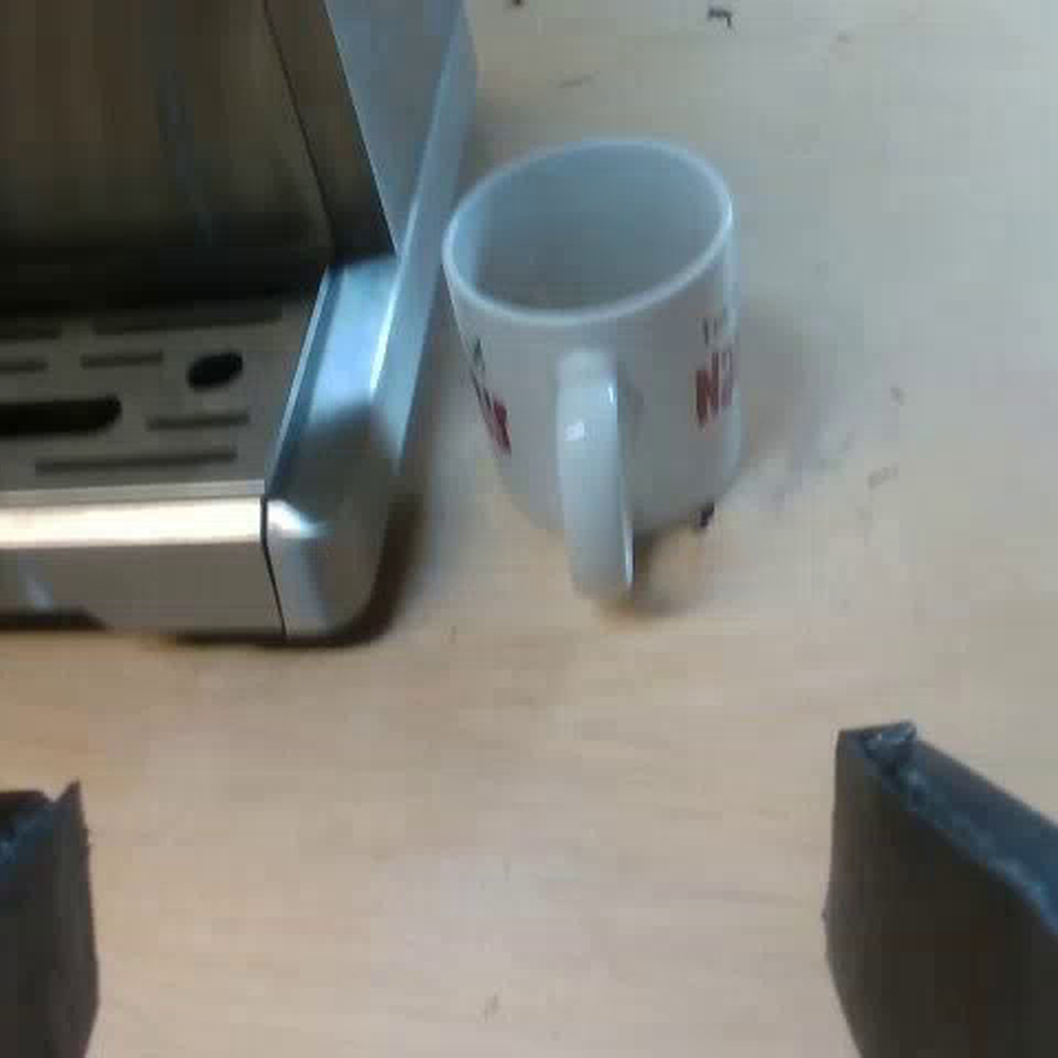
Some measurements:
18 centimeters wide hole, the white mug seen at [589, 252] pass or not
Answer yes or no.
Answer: Yes.
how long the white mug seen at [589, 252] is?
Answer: 11.7 centimeters.
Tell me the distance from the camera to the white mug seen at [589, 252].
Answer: 42.0 centimeters.
